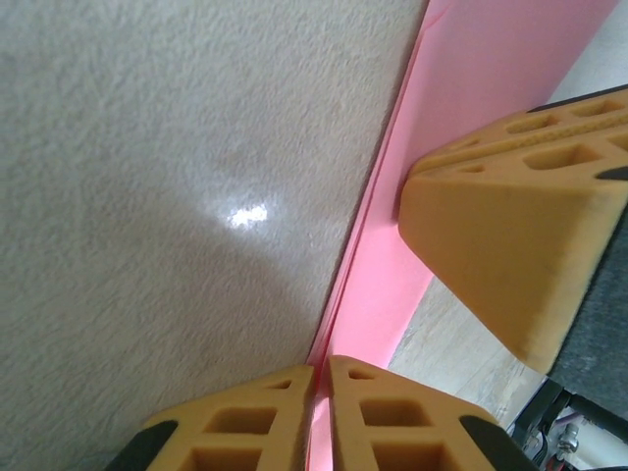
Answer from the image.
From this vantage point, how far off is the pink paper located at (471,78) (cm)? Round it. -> Approximately 9 cm.
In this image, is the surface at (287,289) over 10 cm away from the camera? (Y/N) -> N.
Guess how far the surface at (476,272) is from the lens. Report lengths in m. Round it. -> Approximately 0.07 m.
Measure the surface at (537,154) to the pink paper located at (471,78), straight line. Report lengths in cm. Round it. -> Approximately 3 cm.
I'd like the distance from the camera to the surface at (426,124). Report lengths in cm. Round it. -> Approximately 8 cm.
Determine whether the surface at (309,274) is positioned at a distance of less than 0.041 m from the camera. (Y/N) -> N.
